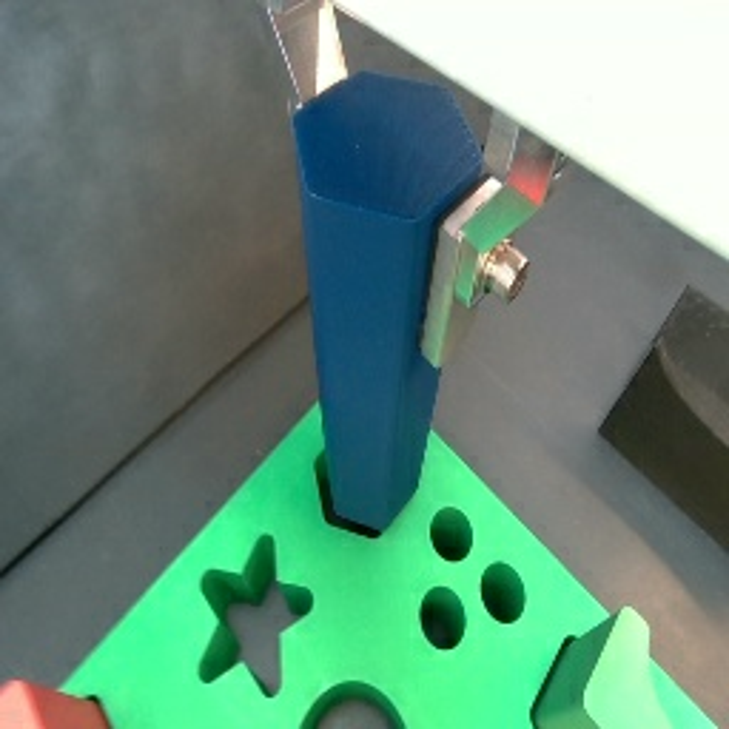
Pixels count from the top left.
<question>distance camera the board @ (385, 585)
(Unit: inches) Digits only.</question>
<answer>8.6</answer>
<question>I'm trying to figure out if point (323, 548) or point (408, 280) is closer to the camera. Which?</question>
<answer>point (408, 280)</answer>
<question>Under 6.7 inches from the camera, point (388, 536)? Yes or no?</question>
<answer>no</answer>
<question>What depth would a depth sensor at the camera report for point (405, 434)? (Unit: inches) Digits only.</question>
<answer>6.7</answer>
